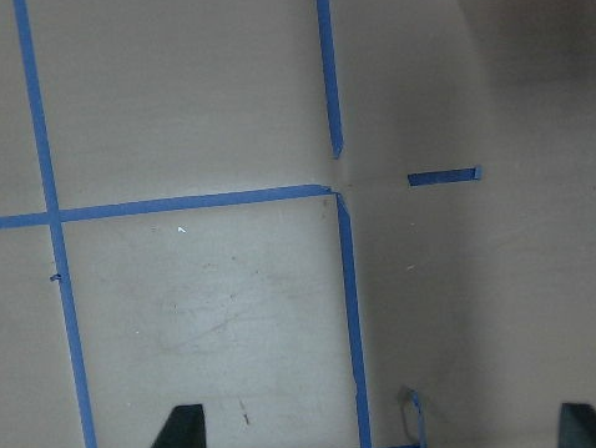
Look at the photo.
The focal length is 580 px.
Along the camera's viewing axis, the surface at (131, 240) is 49.9 cm out.
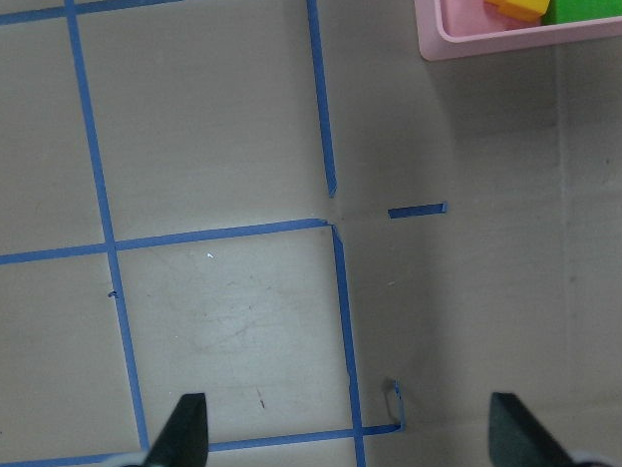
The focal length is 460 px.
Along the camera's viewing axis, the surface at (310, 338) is 50.5 cm out.
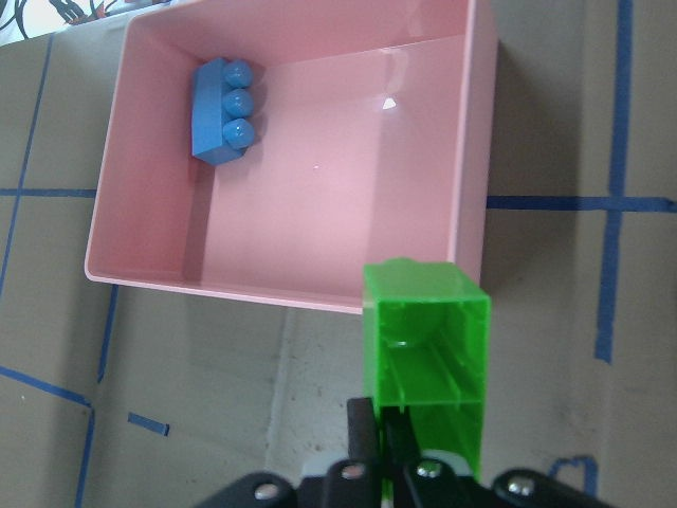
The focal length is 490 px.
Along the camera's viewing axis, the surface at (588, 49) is 34.7 cm out.
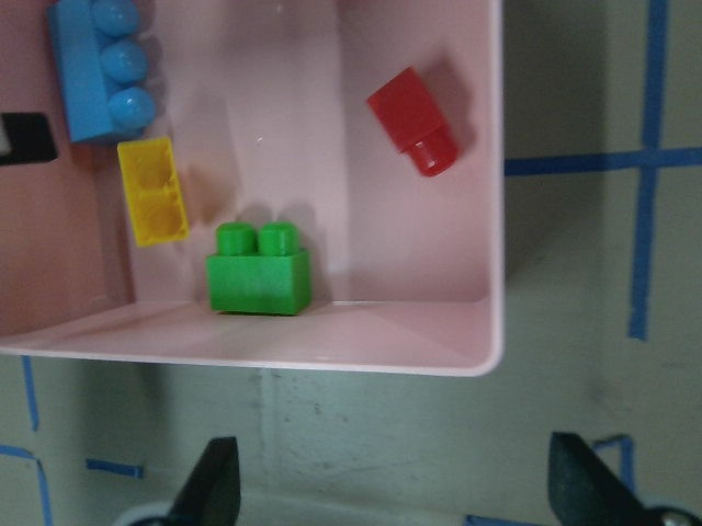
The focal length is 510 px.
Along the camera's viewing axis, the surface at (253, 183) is 36.0 cm out.
